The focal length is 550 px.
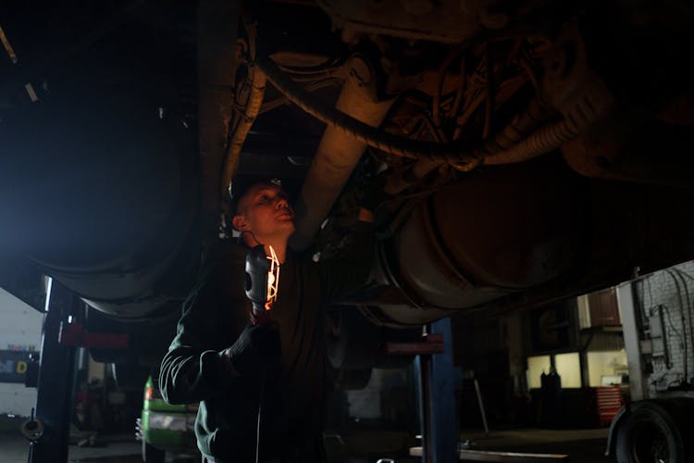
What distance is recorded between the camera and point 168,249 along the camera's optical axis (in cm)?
226

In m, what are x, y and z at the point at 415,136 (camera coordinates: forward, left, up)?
(1.98, -0.25, 0.34)

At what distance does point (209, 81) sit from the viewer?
1.58 metres

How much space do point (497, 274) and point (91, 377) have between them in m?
13.3

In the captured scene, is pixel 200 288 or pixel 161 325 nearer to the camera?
pixel 200 288

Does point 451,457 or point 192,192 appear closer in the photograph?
point 192,192

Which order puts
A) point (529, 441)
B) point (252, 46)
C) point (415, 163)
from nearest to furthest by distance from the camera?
point (252, 46), point (415, 163), point (529, 441)

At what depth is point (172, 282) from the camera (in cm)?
262

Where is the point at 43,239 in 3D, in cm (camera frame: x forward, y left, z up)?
(195, 108, -3)

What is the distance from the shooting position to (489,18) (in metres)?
1.16

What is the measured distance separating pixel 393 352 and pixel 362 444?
19.2 feet

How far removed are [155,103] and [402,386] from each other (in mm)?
12888

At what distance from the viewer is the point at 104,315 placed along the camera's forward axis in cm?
369

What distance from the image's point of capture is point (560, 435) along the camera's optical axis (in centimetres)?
1182

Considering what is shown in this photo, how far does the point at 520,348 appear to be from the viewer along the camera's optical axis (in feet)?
56.7

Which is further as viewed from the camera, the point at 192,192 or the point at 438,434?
the point at 438,434

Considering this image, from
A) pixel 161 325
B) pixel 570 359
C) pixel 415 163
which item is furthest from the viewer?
pixel 570 359

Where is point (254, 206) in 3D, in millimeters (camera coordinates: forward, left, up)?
(2215, 376, 103)

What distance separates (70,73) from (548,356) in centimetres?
1763

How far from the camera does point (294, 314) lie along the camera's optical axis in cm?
218

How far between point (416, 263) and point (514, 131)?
3.32ft

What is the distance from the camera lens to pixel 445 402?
3.64 metres

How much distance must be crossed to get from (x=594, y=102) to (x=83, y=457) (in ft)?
28.9
